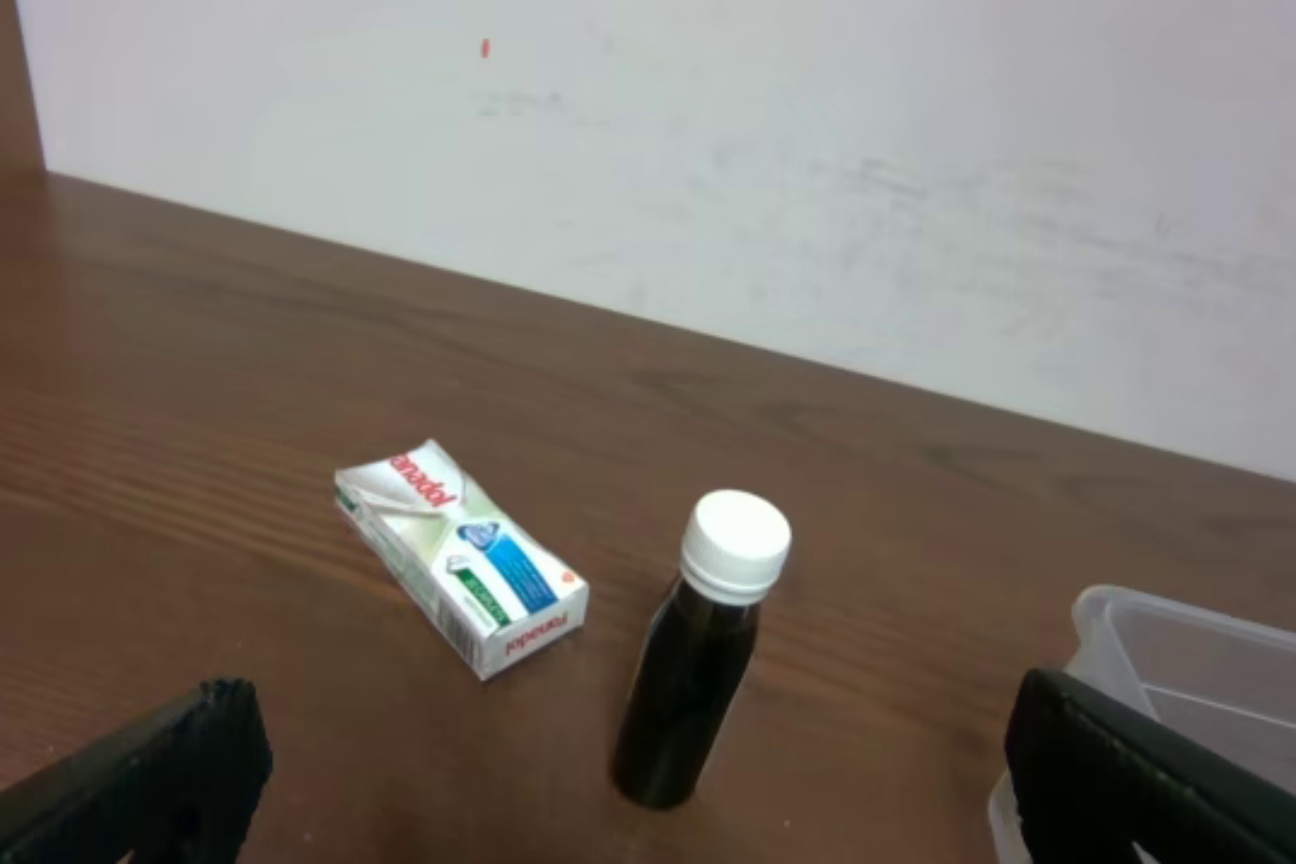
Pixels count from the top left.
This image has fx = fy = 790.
width (the white cap): 28 mm
the smooth white Panadol packet width estimate: 49 mm
closer to viewer the white cap vs the smooth white Panadol packet: The white cap
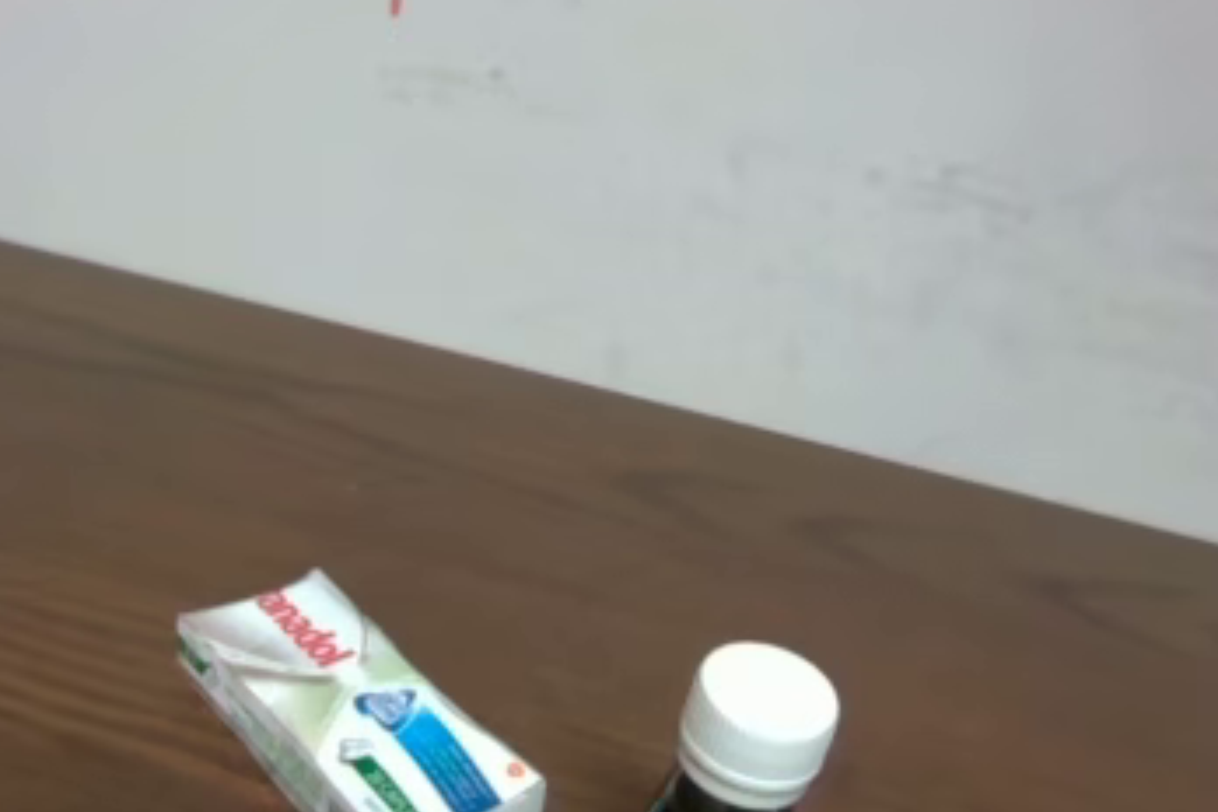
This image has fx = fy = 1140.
closer to viewer the white cap vs the smooth white Panadol packet: The white cap
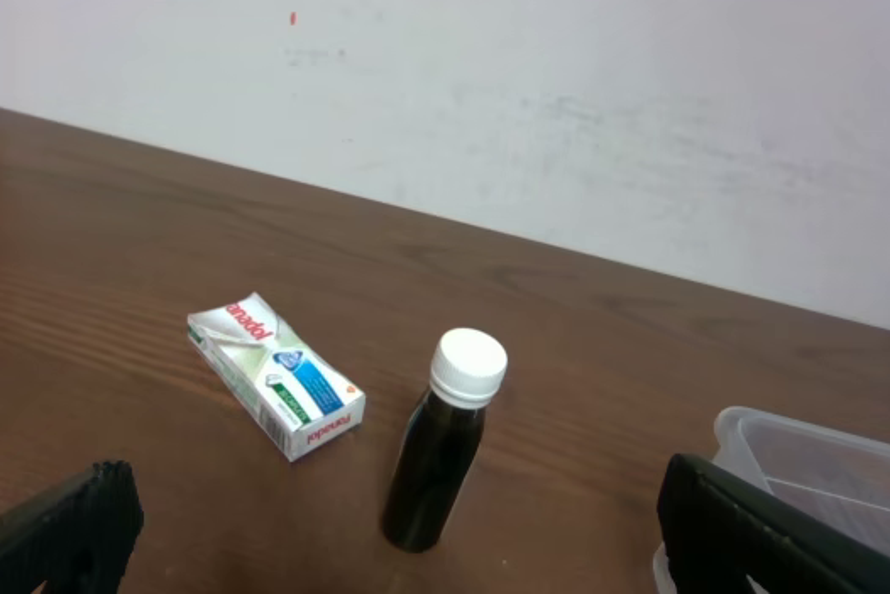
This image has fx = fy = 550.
closer to viewer the white cap vs the smooth white Panadol packet: The white cap
